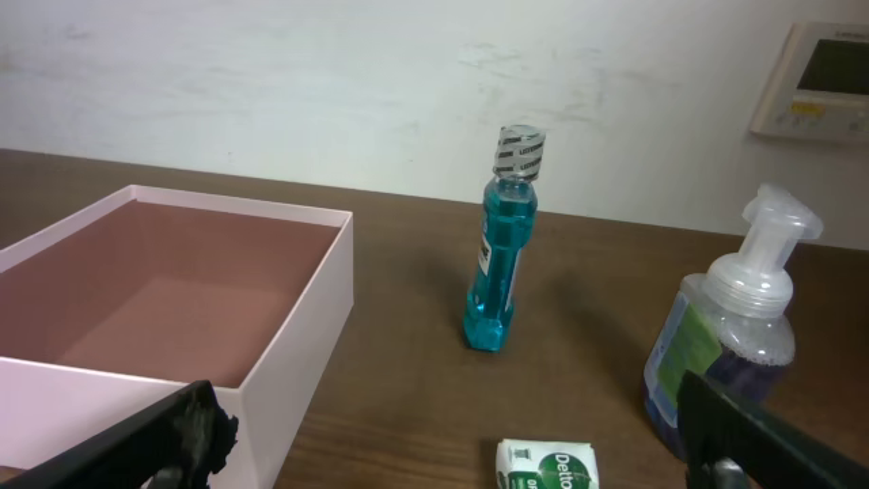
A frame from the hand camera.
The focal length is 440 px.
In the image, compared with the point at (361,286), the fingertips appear lower.
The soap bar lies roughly 179 millimetres from the fingertips.
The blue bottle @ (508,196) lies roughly 221 millimetres from the fingertips.
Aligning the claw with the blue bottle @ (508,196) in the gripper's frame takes 51 millimetres to the right and 24 millimetres down.
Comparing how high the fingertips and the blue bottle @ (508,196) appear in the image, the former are lower.
